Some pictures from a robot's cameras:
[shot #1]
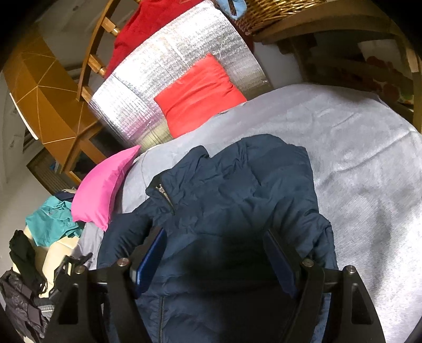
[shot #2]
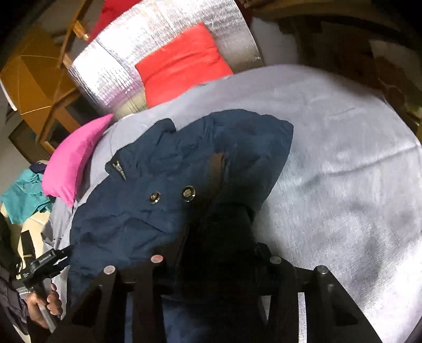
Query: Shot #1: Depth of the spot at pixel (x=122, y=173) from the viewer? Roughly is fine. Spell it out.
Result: sixty centimetres
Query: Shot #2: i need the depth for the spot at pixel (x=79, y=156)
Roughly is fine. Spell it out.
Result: forty-three centimetres
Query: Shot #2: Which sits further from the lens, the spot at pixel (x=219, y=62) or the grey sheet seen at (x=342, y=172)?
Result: the spot at pixel (x=219, y=62)
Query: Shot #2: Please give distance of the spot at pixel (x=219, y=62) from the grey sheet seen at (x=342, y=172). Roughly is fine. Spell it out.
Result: sixty-three centimetres
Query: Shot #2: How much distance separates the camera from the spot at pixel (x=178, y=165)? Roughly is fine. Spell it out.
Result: twenty-two centimetres
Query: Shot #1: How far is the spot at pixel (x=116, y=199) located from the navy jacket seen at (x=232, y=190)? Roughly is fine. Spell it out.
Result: fifty-eight centimetres
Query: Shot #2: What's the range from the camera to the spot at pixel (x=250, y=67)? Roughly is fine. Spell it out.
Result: sixty-six centimetres
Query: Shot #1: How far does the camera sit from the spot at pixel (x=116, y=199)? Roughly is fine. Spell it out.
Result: sixty centimetres
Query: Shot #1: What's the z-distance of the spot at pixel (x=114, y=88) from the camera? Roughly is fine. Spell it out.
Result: seventy-one centimetres
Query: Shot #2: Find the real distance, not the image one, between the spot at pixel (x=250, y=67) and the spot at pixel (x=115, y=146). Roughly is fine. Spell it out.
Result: seventy-four centimetres
